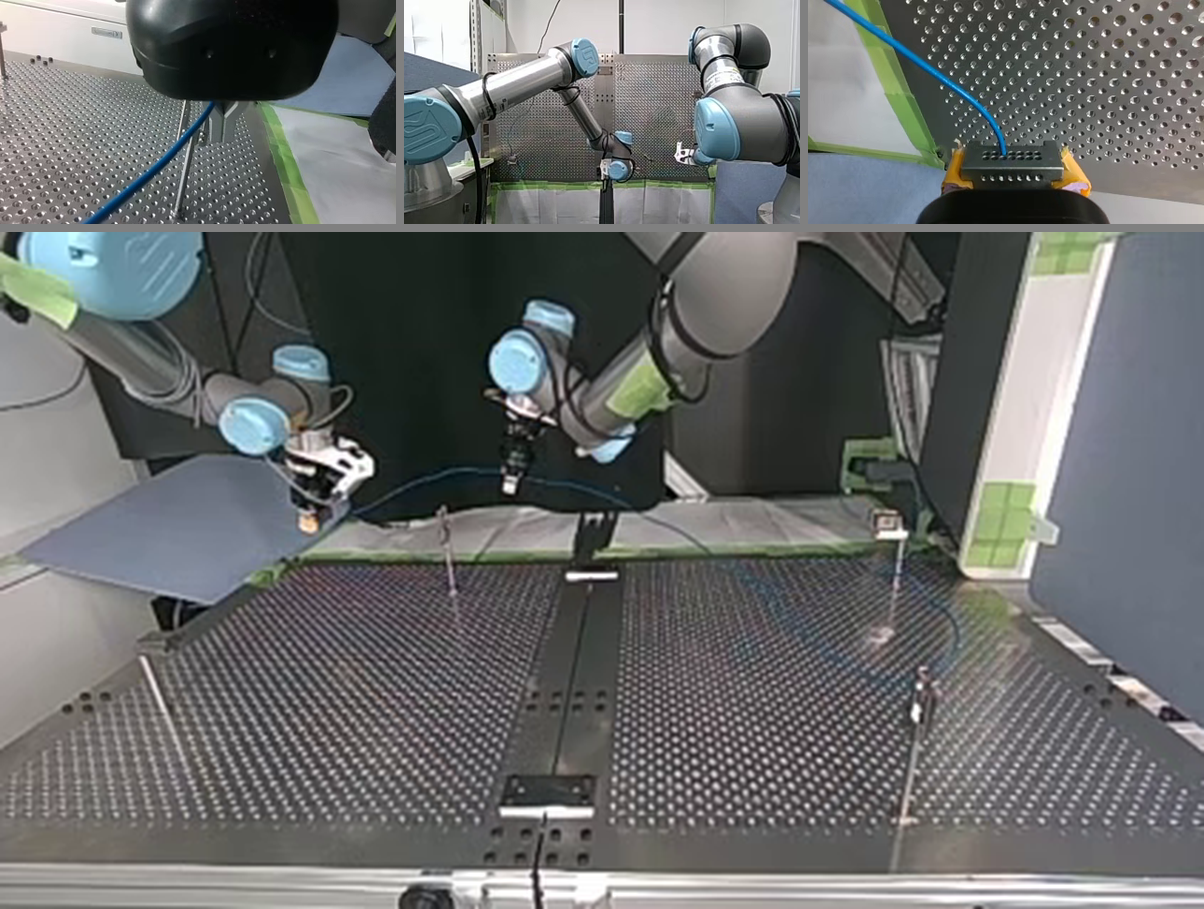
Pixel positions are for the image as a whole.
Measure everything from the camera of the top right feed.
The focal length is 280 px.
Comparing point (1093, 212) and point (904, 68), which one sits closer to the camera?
point (1093, 212)

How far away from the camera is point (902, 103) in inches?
14.76

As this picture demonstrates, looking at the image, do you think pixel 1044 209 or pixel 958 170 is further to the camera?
pixel 958 170

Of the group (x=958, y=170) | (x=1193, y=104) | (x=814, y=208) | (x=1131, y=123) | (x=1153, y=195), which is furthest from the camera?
(x=814, y=208)

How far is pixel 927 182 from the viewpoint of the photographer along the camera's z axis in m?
0.515

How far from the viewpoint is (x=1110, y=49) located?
0.248 meters

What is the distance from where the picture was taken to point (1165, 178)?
0.335 meters

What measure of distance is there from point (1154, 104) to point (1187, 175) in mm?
114

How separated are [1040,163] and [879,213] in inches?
22.23

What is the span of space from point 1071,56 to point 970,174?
179 mm

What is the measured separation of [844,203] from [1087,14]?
0.591 meters

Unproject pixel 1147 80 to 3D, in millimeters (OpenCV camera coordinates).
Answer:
(128, -36, 258)

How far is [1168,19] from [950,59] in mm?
206

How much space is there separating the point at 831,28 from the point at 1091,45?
0.959 feet

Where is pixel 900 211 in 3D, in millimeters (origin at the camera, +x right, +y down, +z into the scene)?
(-217, 185, 571)

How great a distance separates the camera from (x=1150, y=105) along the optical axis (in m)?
0.275

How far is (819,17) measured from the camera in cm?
32.1

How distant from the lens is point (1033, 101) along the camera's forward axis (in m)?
0.311

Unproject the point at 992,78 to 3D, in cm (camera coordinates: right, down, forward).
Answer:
(-1.6, -4.6, 30.5)

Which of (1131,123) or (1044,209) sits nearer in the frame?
(1044,209)

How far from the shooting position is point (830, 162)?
551 mm

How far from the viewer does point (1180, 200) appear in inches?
13.97

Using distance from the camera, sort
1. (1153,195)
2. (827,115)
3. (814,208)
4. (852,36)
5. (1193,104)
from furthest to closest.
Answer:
1. (814,208)
2. (827,115)
3. (1153,195)
4. (852,36)
5. (1193,104)
